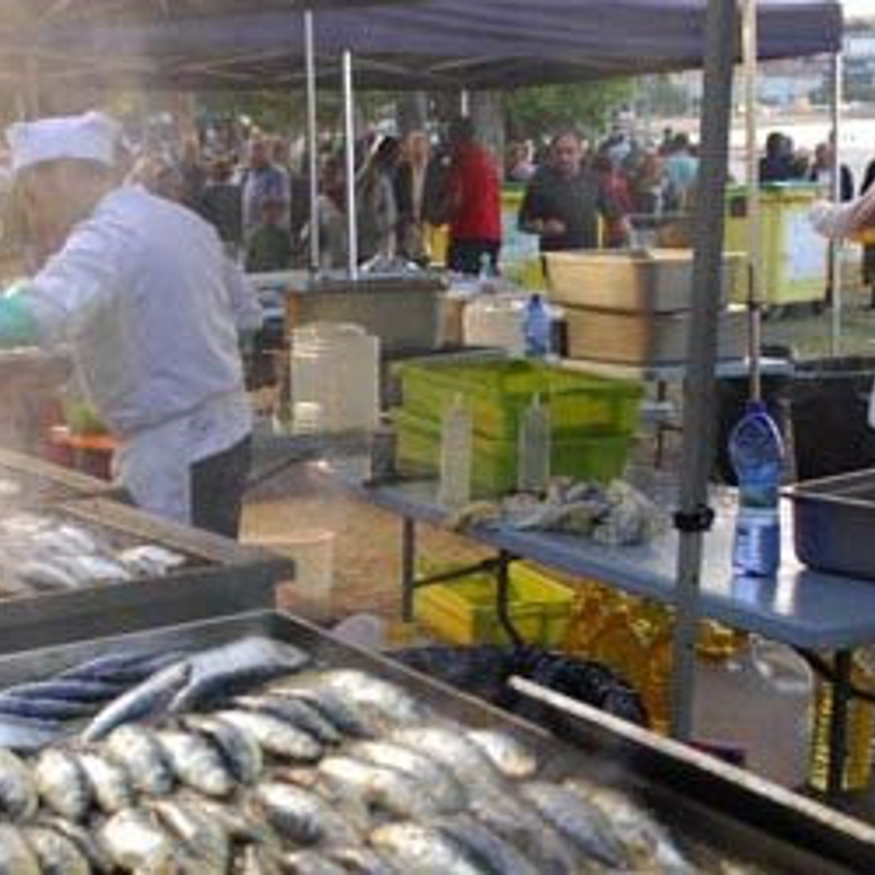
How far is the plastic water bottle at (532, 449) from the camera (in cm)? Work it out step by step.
Edges: (537, 394), (532, 491)
Physical span ≈ 28.5 cm
Span in pixels = √((537 - 532)² + (491 - 394)²) = 97 px
Focal length ≈ 1450 px
Distance from the camera = focal length · physical span / span in pixels = 1450 · 28.5 / 97 = 426.0 cm
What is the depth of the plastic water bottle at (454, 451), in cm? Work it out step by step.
Edges: (457, 394), (453, 508)
Physical span ≈ 34.6 cm
Span in pixels = √((457 - 453)² + (508 - 394)²) = 114 px
Distance from the camera = focal length · physical span / span in pixels = 1450 · 34.6 / 114 = 440.1 cm
